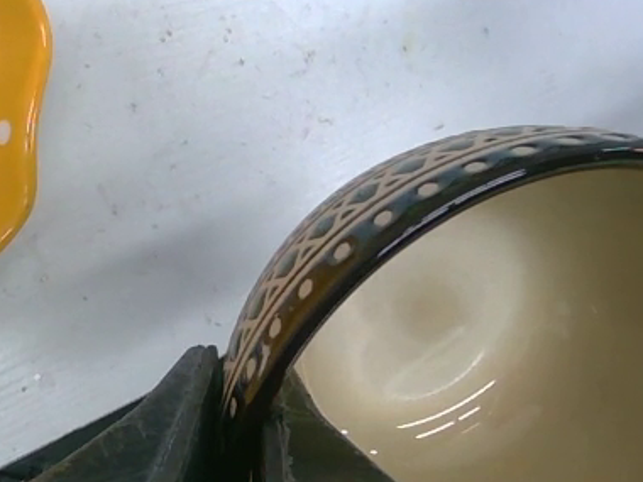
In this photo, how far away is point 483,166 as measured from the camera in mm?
106

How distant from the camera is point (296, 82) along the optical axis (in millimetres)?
316

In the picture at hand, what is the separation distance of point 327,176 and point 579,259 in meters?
0.178

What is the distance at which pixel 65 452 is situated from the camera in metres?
0.267

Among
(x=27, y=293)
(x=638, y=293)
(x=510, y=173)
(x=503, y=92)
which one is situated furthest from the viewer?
(x=503, y=92)

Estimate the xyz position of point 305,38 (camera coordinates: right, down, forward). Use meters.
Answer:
(-0.007, -0.086, 0.317)

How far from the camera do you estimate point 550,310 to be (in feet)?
0.565

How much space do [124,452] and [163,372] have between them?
205 millimetres

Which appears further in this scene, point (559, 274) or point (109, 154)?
point (109, 154)

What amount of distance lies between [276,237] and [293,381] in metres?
0.198

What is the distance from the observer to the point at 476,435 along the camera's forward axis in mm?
176

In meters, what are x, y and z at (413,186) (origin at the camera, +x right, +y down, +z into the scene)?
(0.013, -0.008, 0.108)

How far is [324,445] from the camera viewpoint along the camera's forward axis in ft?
0.304

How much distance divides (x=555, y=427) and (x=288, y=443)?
0.337 ft

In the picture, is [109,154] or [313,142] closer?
[109,154]

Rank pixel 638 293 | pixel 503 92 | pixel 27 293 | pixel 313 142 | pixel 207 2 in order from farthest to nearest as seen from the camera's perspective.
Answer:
pixel 503 92, pixel 313 142, pixel 207 2, pixel 27 293, pixel 638 293

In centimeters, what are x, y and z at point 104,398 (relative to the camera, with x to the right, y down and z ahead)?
(-8.4, 6.0, 27.3)

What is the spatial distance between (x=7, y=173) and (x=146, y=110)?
88 mm

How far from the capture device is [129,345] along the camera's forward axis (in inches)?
10.96

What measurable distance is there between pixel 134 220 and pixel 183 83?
5.7 cm

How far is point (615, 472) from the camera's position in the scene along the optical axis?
0.168m

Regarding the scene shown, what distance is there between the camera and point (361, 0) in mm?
333

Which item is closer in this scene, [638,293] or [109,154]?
[638,293]
